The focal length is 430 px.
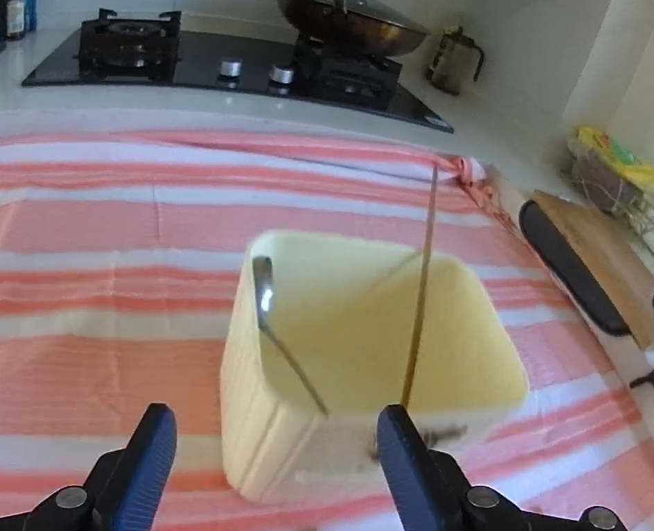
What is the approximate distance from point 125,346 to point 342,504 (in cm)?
20.0

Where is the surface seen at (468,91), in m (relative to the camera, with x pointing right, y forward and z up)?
(0.399, 1.076, 0.482)

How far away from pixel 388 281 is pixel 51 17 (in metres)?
1.053

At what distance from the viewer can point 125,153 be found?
47.4cm

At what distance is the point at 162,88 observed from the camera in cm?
56.4

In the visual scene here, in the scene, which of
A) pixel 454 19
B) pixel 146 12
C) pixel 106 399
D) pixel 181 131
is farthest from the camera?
pixel 454 19

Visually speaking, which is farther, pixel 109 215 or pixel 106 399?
pixel 109 215

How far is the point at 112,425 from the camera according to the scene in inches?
9.81

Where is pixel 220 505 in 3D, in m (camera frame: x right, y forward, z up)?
(-0.065, 0.236, -0.152)

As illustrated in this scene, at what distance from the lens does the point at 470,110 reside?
102.5cm

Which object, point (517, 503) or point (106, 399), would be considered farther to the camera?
point (517, 503)

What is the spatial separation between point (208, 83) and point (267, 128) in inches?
5.84

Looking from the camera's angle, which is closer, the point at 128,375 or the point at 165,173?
the point at 128,375

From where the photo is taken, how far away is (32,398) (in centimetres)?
23.9

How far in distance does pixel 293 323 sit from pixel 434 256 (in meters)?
0.111

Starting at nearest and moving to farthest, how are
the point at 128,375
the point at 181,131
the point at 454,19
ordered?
the point at 128,375, the point at 181,131, the point at 454,19

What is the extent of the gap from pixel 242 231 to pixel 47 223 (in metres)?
0.207

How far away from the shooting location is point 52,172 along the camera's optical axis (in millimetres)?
428

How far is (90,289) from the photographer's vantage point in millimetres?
326

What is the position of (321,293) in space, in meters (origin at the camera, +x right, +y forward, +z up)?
(-0.004, 0.291, -0.019)

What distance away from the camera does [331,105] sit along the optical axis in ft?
2.232

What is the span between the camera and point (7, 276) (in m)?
0.305

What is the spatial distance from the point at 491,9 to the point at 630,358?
0.957 metres
